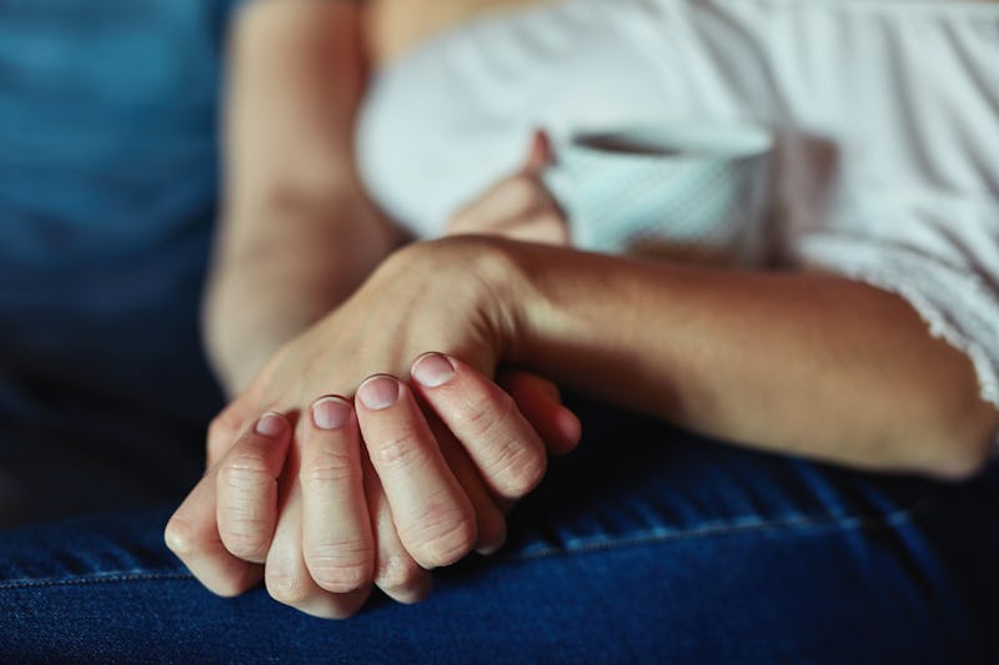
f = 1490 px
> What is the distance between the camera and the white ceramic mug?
590 mm.
